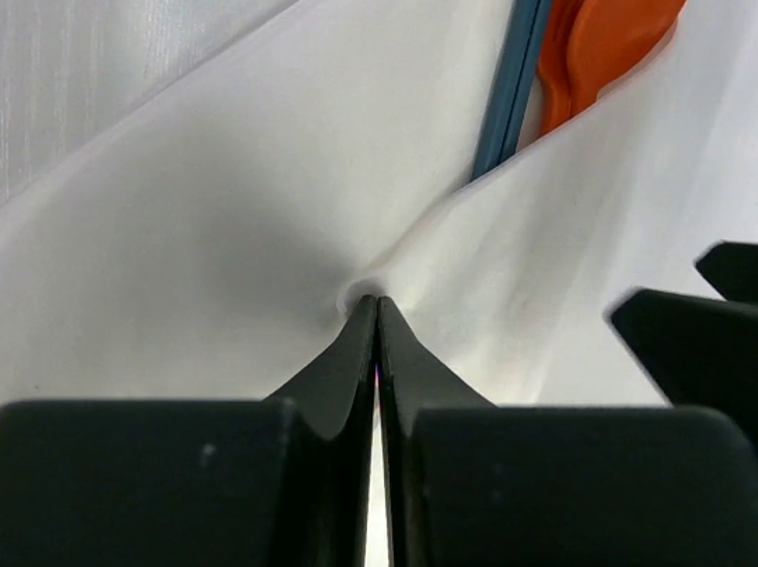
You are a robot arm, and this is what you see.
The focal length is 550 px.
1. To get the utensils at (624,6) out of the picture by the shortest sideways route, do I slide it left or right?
right
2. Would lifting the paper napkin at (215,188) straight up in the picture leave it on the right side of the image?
no
